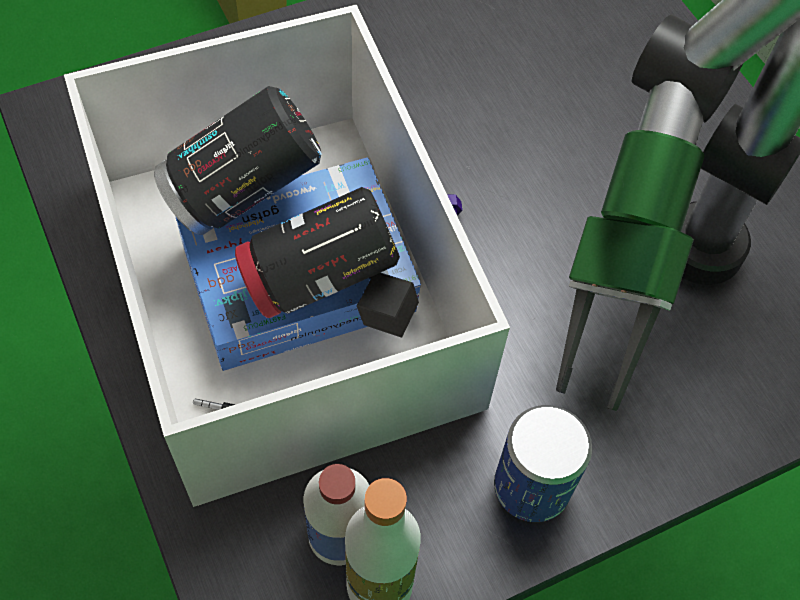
Q1. In this image, is the point at [225, 269] over 400 millimetres away from the camera? Answer yes or no.
A1. Yes

Q2. Depth of the jar near [237, 161] from the viewer? Measure in millimeters.
A2. 962 millimetres

Q3. How much more distant than the bottle near [382, 545] is the point at [173, 31]? Measure in millimeters.
A3. 1755 millimetres

Q4. Is the point at [382, 419] out past 600 millimetres from the camera? Answer yes or no.
A4. Yes

Q5. What depth does the camera see the point at [564, 191] at? Measure in millimeters.
A5. 1175 millimetres

Q6. which is nearer, the point at [89, 374] or the point at [603, 412]
A6. The point at [603, 412]

Q7. Is it more than 760 millimetres from the camera to the point at [408, 203]? Answer yes or no.
A7. Yes

